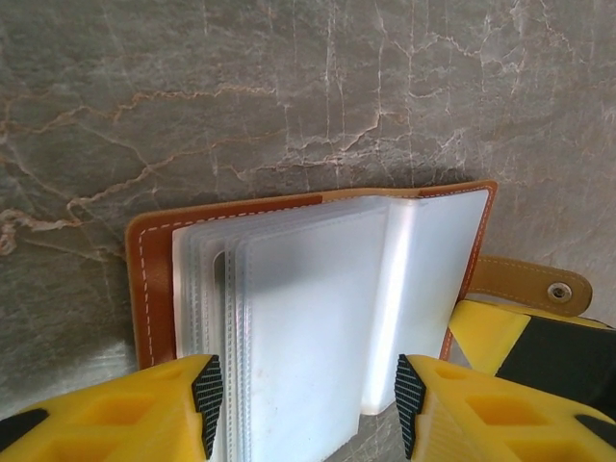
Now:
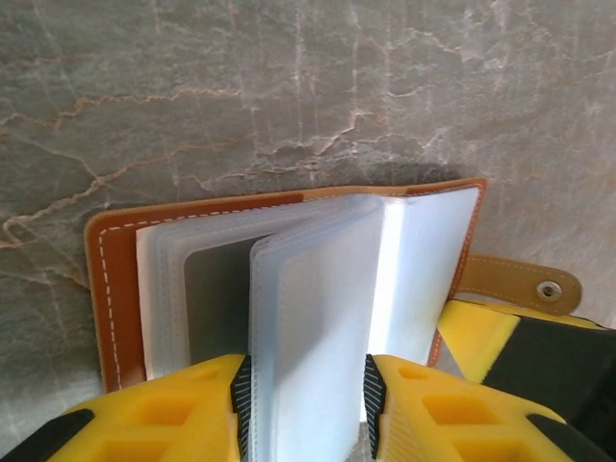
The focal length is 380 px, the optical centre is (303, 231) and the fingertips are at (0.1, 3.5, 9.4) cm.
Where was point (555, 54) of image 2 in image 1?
[572, 59]
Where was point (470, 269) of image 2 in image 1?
[480, 269]
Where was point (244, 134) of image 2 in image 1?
[278, 129]
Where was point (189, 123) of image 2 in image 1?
[229, 118]
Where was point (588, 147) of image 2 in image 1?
[604, 151]
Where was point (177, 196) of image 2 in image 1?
[216, 185]
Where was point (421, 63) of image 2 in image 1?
[441, 66]
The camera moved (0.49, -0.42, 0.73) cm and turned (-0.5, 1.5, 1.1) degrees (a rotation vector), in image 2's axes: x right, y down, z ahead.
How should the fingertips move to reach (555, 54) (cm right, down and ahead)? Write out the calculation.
In image 1: (572, 59)
Lens distortion: small
With the camera's turn undone = (572, 59) rotated by (0.5, -1.5, -1.1) degrees = (555, 53)
Shift in y = 53 − 54 = -1 px, too small to triangulate
Estimated depth ≈ 18.8 cm
Right of the camera ≈ 12.7 cm
Down from the camera ≈ -8.9 cm
Offset = (right, down, depth) − fingertips = (12.7, -8.9, 18.8) − (0.1, 3.5, 9.4) = (12.6, -12.4, 9.4) cm
If I closed now, would that point be between the fingertips? no
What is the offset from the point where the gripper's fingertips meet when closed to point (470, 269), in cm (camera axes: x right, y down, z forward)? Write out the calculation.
In image 1: (480, 269)
Lens distortion: small
With the camera's turn undone = (480, 269) rotated by (0.5, -1.5, -1.1) degrees = (469, 262)
Shift in y = 262 − 269 = -7 px, too small to triangulate
Estimated depth ≈ 18.3 cm
Right of the camera = (x − centre x) × depth ÷ focal length = (470 − 303) × 18.3 ÷ 380 = 8.0 cm
Down from the camera = (y − centre y) × depth ÷ focal length = (269 − 231) × 18.3 ÷ 380 = 1.8 cm
Offset = (right, down, depth) − fingertips = (8.0, 1.8, 18.3) − (0.1, 3.5, 9.4) = (7.9, -1.7, 8.9) cm
If I closed now, would that point be between the fingertips? no
